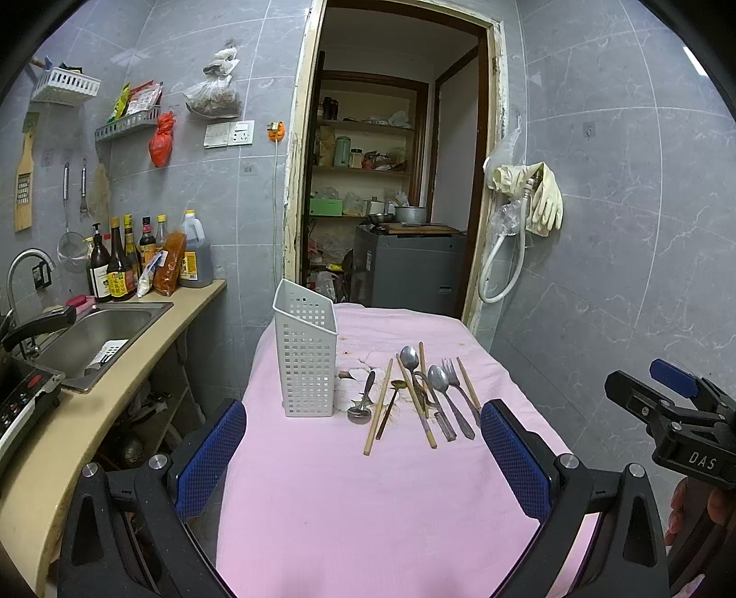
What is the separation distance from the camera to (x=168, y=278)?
71.2 centimetres

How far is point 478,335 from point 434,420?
82.3 centimetres

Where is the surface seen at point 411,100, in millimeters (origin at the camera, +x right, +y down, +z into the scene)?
(389, -1780, 1760)

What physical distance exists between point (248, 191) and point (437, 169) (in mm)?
1469

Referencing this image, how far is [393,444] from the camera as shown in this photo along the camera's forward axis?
0.349 meters

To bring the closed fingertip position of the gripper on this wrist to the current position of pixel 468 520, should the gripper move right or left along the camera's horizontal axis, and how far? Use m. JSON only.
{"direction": "right", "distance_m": 0.116}

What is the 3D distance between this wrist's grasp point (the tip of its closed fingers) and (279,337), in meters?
0.216

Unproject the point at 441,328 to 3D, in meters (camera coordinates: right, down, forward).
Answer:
(0.193, 0.021, 0.680)

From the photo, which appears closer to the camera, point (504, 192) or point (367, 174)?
point (504, 192)

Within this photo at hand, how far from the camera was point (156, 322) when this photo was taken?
0.567 meters

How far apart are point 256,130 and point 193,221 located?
35.1 cm

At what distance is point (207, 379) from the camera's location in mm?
1036

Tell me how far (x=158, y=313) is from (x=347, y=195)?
180.1cm

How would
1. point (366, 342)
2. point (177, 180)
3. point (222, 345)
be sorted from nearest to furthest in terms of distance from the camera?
point (366, 342) → point (177, 180) → point (222, 345)

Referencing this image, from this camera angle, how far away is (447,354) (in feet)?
1.886

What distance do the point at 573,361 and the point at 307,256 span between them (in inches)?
65.87

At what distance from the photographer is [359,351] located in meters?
0.556

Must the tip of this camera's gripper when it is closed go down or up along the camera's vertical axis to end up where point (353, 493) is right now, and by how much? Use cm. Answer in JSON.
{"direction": "down", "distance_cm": 15.8}

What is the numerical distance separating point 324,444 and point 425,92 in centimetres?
237.5

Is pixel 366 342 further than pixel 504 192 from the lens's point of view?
No

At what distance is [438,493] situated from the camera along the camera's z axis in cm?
27.5

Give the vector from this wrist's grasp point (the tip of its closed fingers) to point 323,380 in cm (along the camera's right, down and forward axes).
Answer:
(-5.1, 4.3, 22.8)

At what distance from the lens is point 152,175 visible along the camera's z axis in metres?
0.686

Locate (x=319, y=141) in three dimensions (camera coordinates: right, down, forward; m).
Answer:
(-0.327, -1.329, 1.792)

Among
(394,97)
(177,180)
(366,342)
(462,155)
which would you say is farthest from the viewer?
(394,97)

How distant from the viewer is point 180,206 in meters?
0.759

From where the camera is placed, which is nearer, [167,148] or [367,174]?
[167,148]
